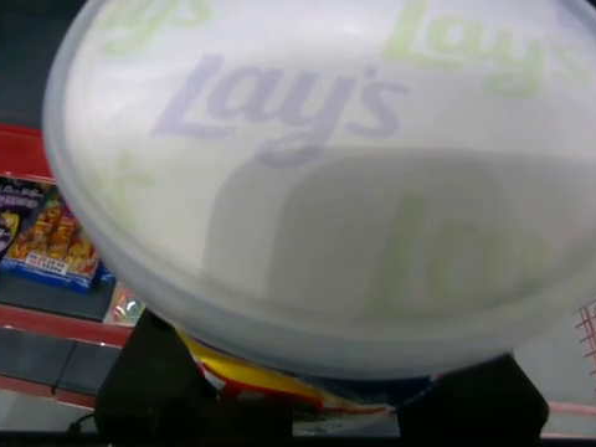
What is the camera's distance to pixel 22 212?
2.274 ft

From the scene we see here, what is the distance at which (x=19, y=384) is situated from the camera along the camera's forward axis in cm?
91.4

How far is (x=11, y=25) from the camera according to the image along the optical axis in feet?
1.17

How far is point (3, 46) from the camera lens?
331mm

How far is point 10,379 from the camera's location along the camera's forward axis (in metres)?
0.91

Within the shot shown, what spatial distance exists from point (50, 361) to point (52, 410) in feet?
0.39

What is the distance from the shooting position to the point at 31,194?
2.359 feet

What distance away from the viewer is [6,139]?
0.910 feet

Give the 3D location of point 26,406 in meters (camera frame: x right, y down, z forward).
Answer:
(-0.663, 0.448, 0.938)

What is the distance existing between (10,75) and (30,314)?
45.2 centimetres

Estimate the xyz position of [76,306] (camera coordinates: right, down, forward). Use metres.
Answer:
(-0.355, 0.133, 0.622)

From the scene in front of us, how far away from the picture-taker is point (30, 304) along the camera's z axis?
618mm

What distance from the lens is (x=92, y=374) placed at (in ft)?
3.09

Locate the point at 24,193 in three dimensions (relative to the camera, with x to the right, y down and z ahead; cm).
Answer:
(-51.3, -5.7, 72.1)
